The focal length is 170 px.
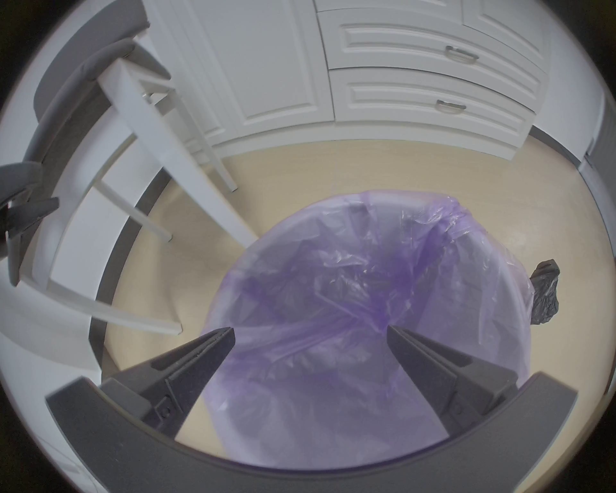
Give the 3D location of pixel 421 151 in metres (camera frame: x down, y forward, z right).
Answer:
(-0.339, 0.470, 0.401)

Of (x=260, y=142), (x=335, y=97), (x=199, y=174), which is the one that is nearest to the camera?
(x=199, y=174)

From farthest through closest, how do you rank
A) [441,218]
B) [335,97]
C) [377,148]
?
[377,148], [335,97], [441,218]

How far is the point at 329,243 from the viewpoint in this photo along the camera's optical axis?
0.138 metres

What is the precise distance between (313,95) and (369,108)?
18.9cm

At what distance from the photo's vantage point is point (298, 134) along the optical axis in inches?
22.95

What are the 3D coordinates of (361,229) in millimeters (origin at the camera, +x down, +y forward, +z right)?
(-14, 130, 43)

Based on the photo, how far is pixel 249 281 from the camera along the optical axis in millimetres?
121

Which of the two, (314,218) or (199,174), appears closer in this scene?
(314,218)

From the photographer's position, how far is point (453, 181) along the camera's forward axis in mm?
387

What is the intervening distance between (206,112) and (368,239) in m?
0.790

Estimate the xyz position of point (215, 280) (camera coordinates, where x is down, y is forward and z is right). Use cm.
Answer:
(8.9, 40.6, -24.9)

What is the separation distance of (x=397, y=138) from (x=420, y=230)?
61.6 cm

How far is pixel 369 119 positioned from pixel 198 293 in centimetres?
77.0

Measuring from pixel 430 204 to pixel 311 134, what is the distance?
0.625 meters

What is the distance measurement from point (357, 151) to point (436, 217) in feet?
1.742

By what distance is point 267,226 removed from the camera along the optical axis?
0.450 m

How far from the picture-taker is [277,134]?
0.593 metres

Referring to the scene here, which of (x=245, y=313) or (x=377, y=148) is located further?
(x=377, y=148)

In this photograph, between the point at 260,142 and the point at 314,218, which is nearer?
the point at 314,218

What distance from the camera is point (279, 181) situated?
1.743ft

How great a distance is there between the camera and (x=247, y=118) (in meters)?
0.524

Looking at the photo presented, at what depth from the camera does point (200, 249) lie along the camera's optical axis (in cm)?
47.0
